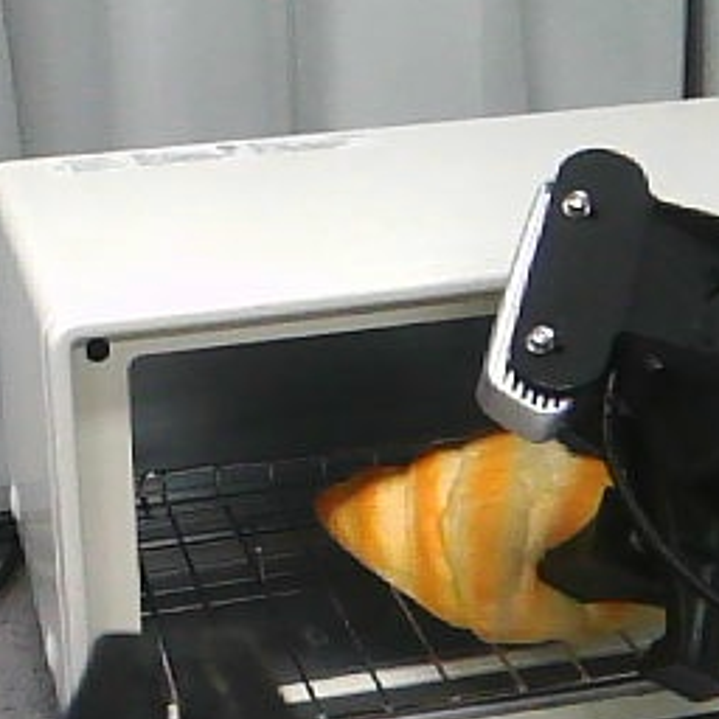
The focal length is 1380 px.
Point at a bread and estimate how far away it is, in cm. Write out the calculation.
Position in the image: (456, 529)
Endpoints: (459, 446), (510, 642)
Size in the image = √((510 − 459)² + (642 − 446)²) = 203 px
Real size ≈ 6.9 cm
Depth = focal length × real size / size in the image = 1380 × 6.9 / 203 = 46.9 cm
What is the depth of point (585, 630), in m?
0.47
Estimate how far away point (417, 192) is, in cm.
53.0
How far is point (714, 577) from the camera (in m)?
0.38
